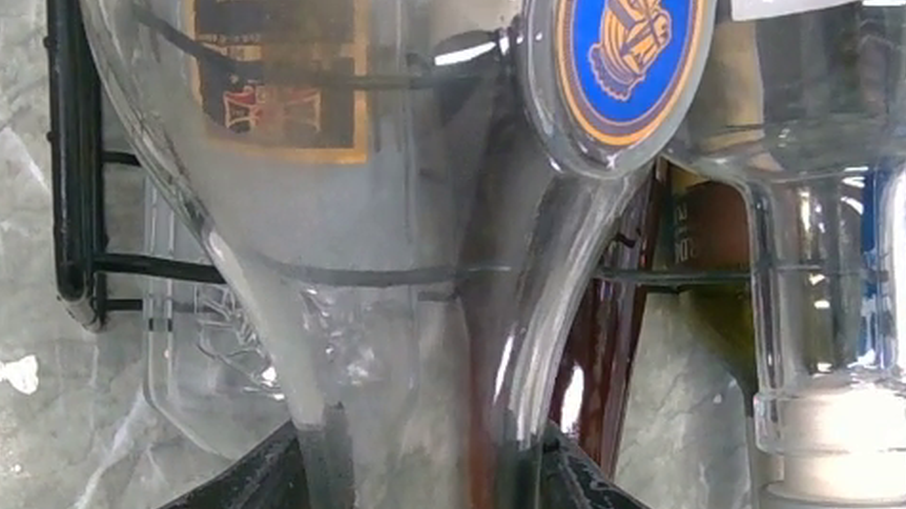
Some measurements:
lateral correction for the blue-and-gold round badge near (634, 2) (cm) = right 2.7
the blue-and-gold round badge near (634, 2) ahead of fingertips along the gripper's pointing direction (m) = 0.016
